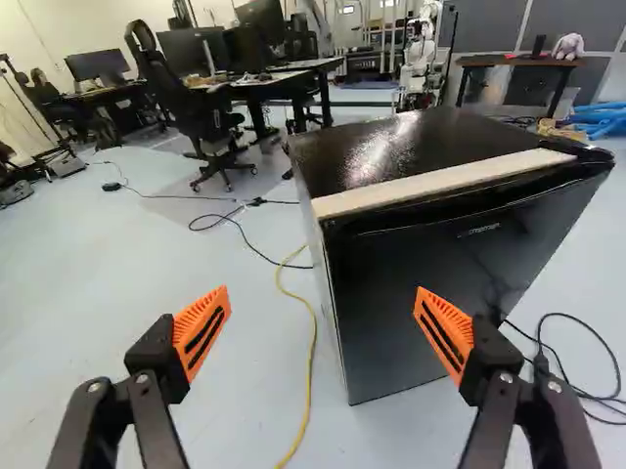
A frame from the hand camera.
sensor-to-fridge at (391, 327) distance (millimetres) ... 493
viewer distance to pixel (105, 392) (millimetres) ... 99
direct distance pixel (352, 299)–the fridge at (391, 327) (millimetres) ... 156
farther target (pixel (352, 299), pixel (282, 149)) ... pixel (282, 149)
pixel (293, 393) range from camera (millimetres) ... 857
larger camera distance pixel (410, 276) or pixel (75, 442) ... pixel (410, 276)
